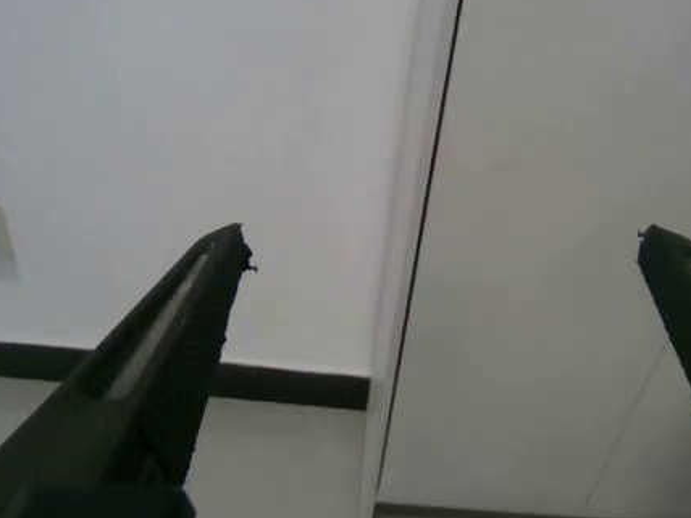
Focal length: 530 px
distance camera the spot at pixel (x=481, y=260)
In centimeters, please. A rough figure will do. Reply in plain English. From the viewpoint of this photo, the spot at pixel (x=481, y=260) is 46 cm away.
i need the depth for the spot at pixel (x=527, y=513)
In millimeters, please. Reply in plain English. In this image, the depth of the spot at pixel (x=527, y=513) is roughly 663 mm.
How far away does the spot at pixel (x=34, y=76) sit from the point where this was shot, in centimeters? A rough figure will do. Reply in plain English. From where the picture was taken, the spot at pixel (x=34, y=76) is about 69 cm away.
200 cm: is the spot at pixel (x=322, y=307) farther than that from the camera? No
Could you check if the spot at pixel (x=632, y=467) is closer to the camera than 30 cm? No
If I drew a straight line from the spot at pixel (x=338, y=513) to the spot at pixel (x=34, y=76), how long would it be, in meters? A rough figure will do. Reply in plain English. The straight-line distance between the spot at pixel (x=338, y=513) and the spot at pixel (x=34, y=76) is 0.70 m.
